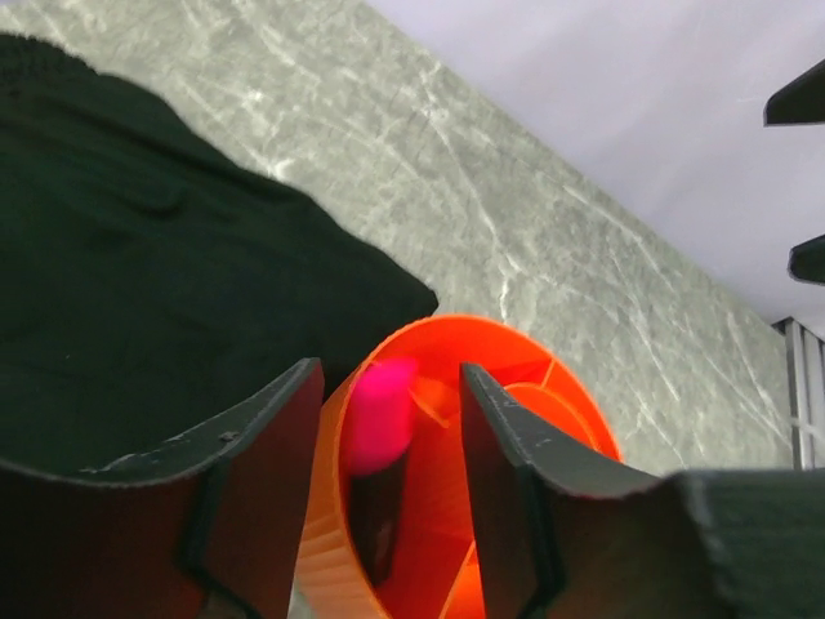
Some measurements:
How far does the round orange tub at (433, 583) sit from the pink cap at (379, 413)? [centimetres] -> 6.2
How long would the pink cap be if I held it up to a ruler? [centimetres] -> 4.2
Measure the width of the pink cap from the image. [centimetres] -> 2.6
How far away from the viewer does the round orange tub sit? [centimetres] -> 17.5
